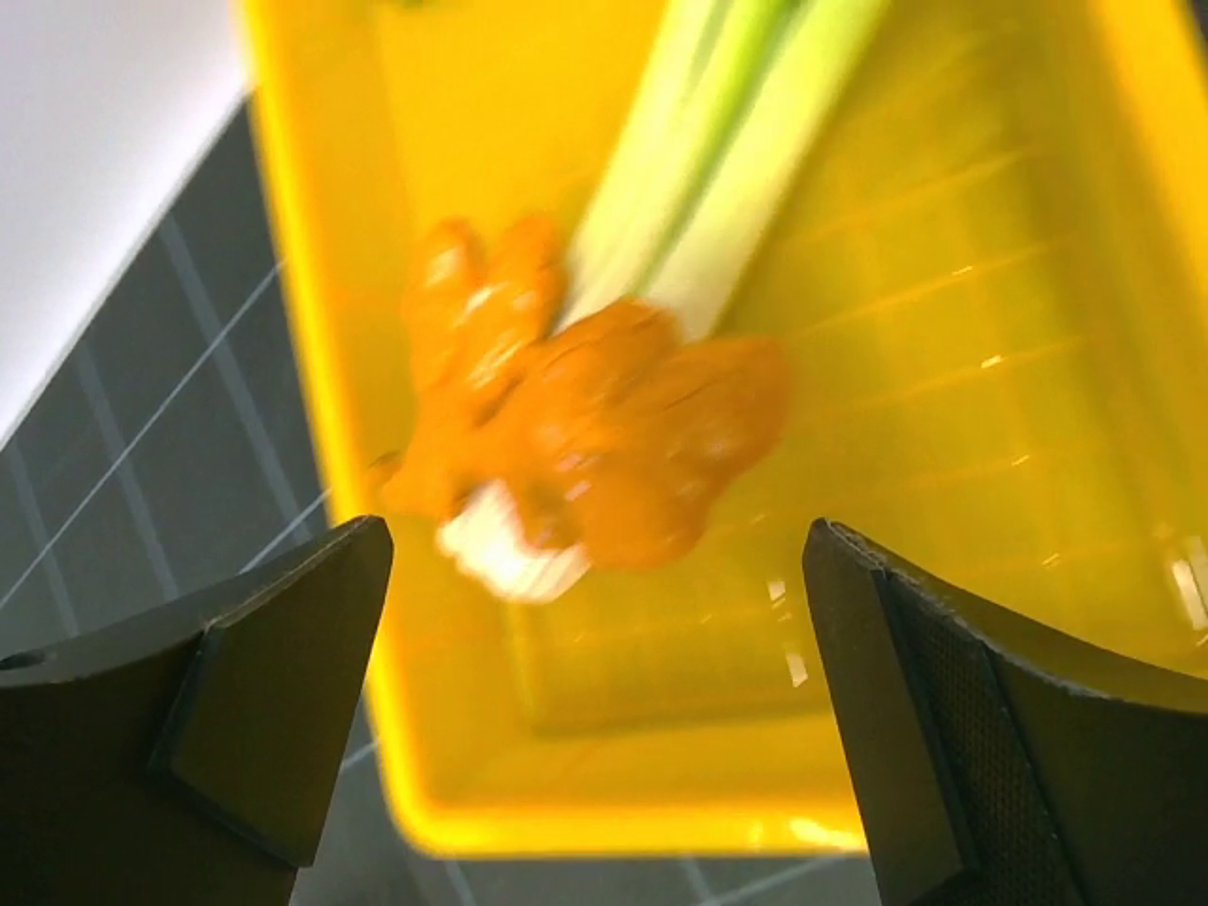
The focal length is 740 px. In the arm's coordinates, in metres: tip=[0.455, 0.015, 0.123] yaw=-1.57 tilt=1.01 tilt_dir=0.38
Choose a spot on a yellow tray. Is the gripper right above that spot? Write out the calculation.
Yellow tray: at (978, 274)
Spot straight below the gripper: (679, 529)
Offset right in the image: about 0.064 m
Offset up in the image: about 0.071 m
Image right, in the arm's axes = (cos(yaw), sin(yaw)) = (cos(-1.57), sin(-1.57)) = (0.001, -1.000)
Image up, in the arm's axes = (-sin(yaw), cos(yaw)) = (1.000, 0.001)
Move = offset right * image right + offset up * image up = 0.064 * (0.001, -1.000) + 0.071 * (1.000, 0.001) = (0.071, -0.064) m
Goal = tip + move = (0.455, 0.015) + (0.071, -0.064) = (0.526, -0.049) m
Distance to move = sqrt(0.071^2 + (-0.064)^2) = 0.096 m
Lined up (within 0.02 m)? 0.096 >= 0.02, so no
